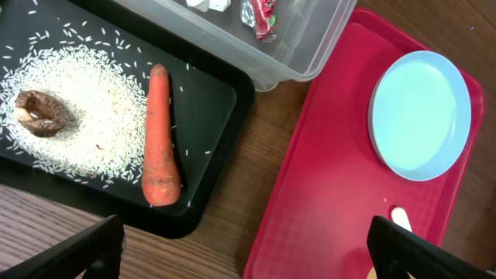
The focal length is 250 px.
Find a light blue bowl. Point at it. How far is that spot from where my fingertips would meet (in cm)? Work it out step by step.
Where the fingertips would meet: pixel (246, 229), depth ≈ 9.5 cm
Light blue bowl: pixel (419, 108), depth ≈ 37.7 cm
Ahead = object depth - fingertip depth = 37.7 - 9.5 = 28.2 cm
Right of the fingertips ≈ 25.9 cm
Down from the fingertips ≈ -8.2 cm
Total distance = √(ahead² + right² + down²) = √(28.2² + 25.9² + (-8.2)²) = 39.2 cm
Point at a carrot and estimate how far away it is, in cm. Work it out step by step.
Pixel: (160, 185)
Edge pixels: (161, 65), (161, 205)
Size in pixels = 205 - 65 = 140 px
Physical size ≈ 14.5 cm
Distance = focal length · physical size / size in pixels = 250 · 14.5 / 140 = 25.9 cm
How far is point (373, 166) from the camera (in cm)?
36.2
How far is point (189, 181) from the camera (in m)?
0.290
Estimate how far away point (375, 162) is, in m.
0.362
